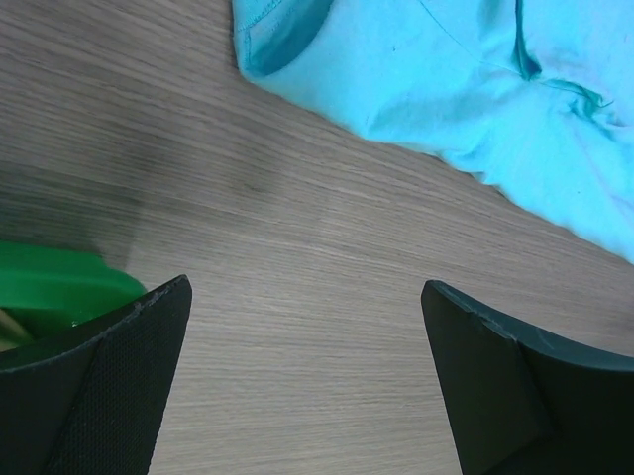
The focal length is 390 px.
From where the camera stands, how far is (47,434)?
68 millimetres

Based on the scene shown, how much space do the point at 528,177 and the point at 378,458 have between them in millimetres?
246

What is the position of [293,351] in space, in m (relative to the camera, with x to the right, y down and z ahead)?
(-0.015, 0.068, 0.236)

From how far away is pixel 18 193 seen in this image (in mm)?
150

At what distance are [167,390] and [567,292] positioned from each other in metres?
0.369

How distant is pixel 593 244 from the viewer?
0.356m

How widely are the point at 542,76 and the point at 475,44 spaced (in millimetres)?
57

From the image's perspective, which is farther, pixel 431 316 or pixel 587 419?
pixel 431 316

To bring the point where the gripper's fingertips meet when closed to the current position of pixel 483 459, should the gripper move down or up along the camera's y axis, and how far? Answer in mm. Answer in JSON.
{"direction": "down", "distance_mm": 38}

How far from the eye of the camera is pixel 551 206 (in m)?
0.302

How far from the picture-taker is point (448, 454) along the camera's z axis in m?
0.358

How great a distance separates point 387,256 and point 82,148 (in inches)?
6.79

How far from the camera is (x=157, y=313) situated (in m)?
0.117

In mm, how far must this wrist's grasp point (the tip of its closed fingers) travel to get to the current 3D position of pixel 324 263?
77

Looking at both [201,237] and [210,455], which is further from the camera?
[210,455]

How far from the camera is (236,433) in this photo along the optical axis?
0.236 meters

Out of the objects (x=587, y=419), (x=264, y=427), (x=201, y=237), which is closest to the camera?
(x=587, y=419)

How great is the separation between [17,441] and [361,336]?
0.213 m

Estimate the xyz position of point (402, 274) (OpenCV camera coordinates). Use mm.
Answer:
(56, 23, 257)

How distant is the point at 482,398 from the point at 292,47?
15.9 centimetres

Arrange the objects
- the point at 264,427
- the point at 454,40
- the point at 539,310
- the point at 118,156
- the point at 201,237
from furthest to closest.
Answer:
1. the point at 539,310
2. the point at 264,427
3. the point at 454,40
4. the point at 201,237
5. the point at 118,156

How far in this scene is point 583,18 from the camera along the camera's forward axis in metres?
0.256

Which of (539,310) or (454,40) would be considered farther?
(539,310)

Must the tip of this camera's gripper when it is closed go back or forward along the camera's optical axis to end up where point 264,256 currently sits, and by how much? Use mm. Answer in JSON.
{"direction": "forward", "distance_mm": 58}

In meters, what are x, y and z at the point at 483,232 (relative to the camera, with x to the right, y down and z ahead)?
(0.120, -0.006, 0.281)

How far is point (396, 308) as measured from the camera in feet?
0.868

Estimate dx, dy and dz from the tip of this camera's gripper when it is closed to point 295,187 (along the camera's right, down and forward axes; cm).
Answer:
(-0.8, -4.5, 5.3)
